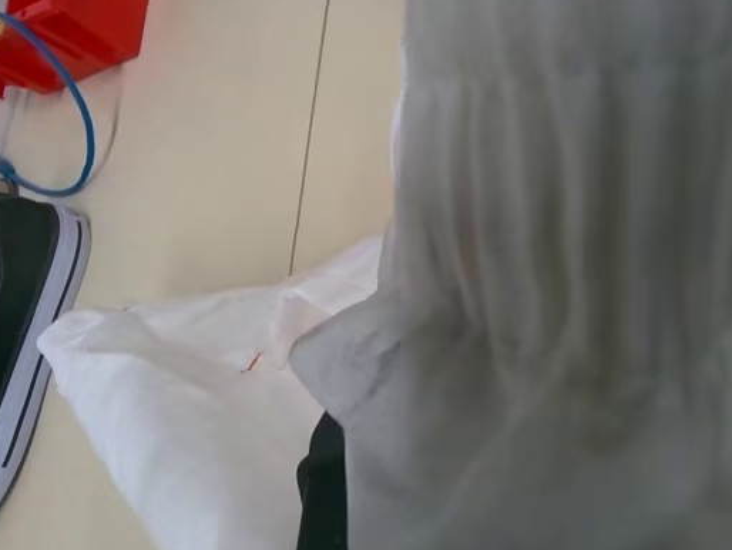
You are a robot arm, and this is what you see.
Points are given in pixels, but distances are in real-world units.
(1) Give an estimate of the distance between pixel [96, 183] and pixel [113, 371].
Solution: 27.9 centimetres
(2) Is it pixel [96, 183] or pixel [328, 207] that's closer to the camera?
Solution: pixel [328, 207]
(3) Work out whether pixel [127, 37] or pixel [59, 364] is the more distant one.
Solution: pixel [127, 37]
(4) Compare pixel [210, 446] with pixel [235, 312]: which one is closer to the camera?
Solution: pixel [210, 446]
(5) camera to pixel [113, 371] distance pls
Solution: 22.4 centimetres
